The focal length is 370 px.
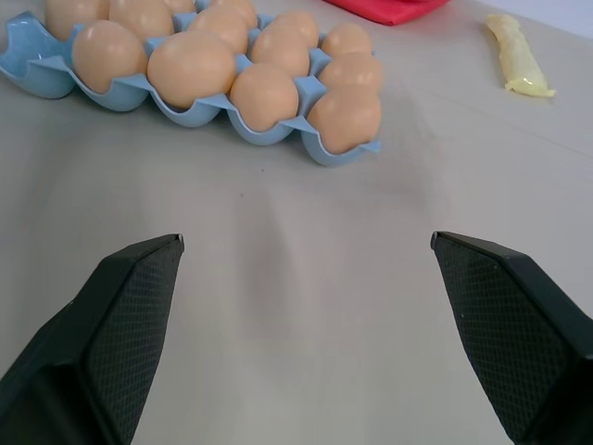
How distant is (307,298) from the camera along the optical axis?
0.162 meters

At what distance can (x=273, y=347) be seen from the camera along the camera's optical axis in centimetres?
14.6

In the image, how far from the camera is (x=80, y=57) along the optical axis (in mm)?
178

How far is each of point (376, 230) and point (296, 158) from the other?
0.065 meters

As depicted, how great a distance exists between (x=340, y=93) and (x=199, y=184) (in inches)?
3.43

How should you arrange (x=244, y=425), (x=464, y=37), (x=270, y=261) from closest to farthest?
(x=244, y=425) → (x=270, y=261) → (x=464, y=37)

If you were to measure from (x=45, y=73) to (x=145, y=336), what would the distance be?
17.6 cm

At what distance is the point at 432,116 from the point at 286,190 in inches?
5.95

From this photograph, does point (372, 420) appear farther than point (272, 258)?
No

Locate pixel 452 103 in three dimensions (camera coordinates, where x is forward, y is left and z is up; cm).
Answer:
(30.6, -13.4, 9.8)

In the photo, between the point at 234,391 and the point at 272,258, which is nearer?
the point at 234,391

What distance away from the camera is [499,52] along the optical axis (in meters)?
0.405

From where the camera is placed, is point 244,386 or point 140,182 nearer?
point 244,386

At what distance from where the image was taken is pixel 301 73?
8.43 inches

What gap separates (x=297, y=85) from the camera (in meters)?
0.201

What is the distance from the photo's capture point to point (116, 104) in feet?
0.638

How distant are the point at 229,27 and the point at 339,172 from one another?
104mm

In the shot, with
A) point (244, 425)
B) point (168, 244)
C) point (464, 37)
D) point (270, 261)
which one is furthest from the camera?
point (464, 37)

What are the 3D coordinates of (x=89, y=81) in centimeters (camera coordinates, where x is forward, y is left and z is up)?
(18.2, 10.0, 6.9)

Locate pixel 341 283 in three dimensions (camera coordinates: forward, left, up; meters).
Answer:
(0.170, -0.023, -0.029)

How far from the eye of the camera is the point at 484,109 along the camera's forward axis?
0.310 m

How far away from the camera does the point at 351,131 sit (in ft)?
0.614

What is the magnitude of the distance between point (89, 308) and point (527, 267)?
80 millimetres
